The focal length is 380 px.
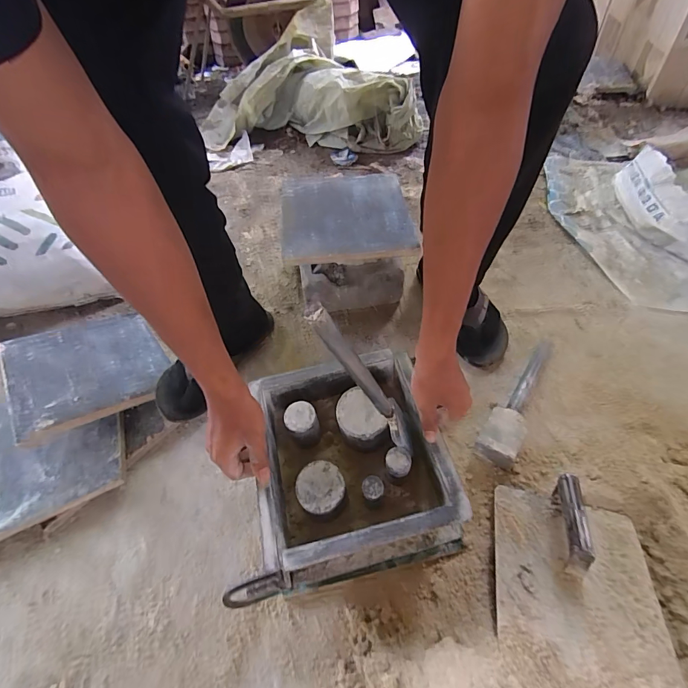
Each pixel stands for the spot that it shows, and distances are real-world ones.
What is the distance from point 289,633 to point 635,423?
58.0cm

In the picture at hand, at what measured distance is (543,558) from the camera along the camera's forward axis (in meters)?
0.488

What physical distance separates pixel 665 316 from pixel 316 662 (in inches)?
32.19

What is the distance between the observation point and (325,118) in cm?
115.0

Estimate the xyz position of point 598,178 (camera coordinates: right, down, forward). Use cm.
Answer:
(67.5, -44.4, 97.1)

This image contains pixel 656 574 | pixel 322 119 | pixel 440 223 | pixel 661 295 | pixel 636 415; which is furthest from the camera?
pixel 322 119

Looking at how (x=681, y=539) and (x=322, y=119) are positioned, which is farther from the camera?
(x=322, y=119)

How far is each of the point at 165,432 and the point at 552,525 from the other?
0.592m

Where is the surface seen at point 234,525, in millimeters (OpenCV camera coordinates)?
(-161, 259, 581)

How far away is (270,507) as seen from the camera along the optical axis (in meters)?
0.472

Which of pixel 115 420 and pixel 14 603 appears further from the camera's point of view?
pixel 115 420

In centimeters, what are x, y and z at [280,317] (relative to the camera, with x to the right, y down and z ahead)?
(-13.3, -6.1, 78.9)

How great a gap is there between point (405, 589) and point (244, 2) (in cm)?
175.8

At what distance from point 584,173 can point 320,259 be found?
2.757 feet

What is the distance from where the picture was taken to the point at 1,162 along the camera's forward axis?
31.59 inches

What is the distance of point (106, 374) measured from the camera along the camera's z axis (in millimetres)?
686

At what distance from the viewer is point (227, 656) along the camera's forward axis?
0.495 m

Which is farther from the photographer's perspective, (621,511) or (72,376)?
(72,376)

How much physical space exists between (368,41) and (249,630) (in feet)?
7.827

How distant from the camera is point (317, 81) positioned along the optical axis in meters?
1.128

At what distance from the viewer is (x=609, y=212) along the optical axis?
898mm

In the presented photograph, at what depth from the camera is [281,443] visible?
57.8 centimetres

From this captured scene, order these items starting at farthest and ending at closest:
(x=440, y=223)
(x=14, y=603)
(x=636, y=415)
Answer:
(x=636, y=415) → (x=14, y=603) → (x=440, y=223)
